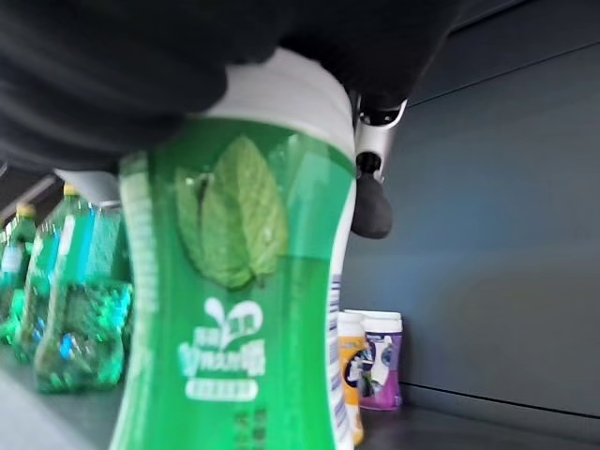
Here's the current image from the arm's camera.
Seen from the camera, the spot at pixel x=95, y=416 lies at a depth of 0.168 m.
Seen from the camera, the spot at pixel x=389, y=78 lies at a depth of 0.070 m.
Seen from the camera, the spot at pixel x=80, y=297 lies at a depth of 0.218 m.
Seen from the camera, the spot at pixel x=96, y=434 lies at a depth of 0.146 m.
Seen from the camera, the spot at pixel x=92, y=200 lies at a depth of 0.080 m.
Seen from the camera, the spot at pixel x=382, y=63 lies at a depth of 0.065 m.
